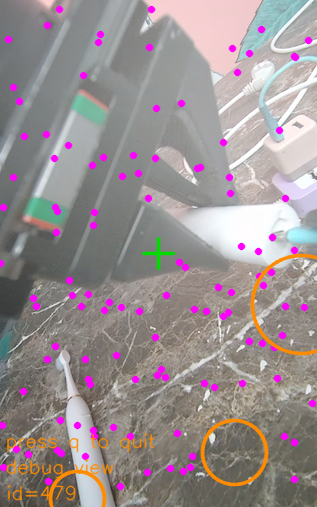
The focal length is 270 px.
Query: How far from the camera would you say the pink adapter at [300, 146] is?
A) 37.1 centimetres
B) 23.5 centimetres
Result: B
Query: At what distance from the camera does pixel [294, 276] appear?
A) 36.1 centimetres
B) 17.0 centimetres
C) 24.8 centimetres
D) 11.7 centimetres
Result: C
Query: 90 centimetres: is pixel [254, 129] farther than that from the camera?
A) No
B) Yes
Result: A
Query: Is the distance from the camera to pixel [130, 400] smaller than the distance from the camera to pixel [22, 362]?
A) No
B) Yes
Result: B
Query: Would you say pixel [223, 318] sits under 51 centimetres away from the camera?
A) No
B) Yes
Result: B
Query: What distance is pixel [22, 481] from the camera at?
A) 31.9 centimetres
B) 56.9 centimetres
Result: A
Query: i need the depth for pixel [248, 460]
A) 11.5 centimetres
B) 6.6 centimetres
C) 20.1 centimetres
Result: C
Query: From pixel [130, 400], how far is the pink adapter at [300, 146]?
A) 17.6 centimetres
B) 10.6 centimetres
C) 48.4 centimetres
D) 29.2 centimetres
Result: D
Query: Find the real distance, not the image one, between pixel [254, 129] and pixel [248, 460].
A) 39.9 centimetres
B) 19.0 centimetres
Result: A
